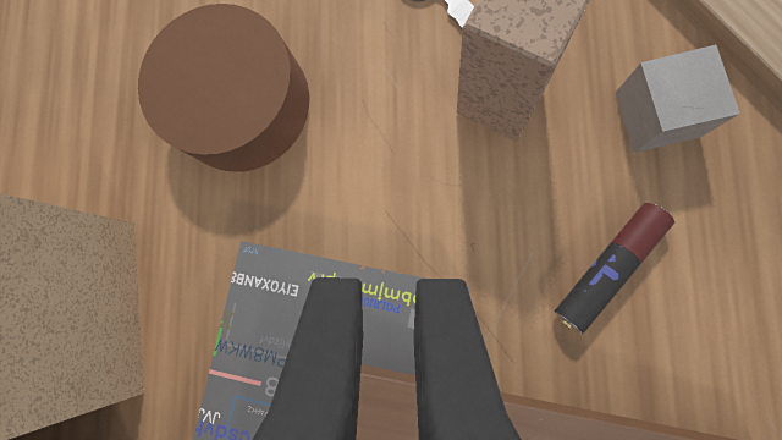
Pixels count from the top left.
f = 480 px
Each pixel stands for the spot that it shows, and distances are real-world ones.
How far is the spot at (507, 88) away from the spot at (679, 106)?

5.1 centimeters.

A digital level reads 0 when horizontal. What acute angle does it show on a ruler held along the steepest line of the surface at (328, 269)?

0°.

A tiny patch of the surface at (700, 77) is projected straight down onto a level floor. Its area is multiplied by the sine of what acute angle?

90°.

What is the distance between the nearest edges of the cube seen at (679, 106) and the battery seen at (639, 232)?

1.8 centimeters.

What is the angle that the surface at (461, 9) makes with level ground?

0°.

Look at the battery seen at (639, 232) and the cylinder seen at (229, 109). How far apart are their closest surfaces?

10.2 centimeters.

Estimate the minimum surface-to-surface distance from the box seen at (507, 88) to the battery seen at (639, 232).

4.2 centimeters.

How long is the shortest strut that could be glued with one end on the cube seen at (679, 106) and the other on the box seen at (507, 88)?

2.3 centimeters.

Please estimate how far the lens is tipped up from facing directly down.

10°.

